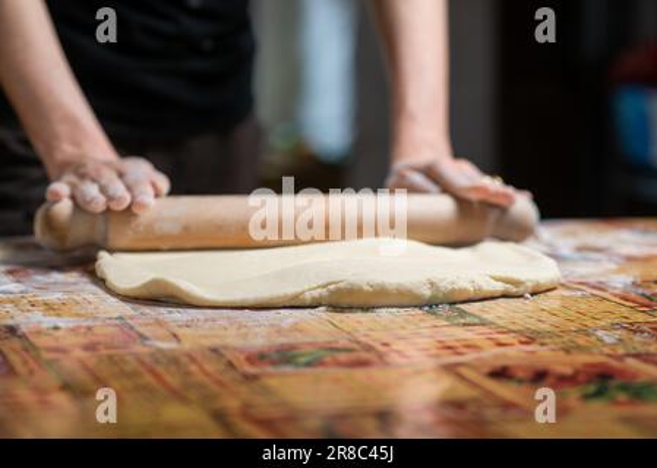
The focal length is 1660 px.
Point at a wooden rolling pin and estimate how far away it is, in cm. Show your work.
Pixel: (237, 221)
Endpoints: (35, 225), (536, 217)
Size in the image = √((536 − 35)² + (225 − 217)²) = 501 px
Physical size ≈ 42.8 cm
Depth = focal length × physical size / size in the image = 1660 × 42.8 / 501 = 141.8 cm
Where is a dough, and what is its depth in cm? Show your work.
Pixel: (329, 274)
Endpoints: (101, 274), (558, 269)
Size in the image = √((558 − 101)² + (274 − 269)²) = 457 px
Physical size ≈ 35.4 cm
Depth = focal length × physical size / size in the image = 1660 × 35.4 / 457 = 128.6 cm
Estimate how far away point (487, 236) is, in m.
1.51
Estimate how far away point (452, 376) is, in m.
1.08
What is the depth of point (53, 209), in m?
1.42
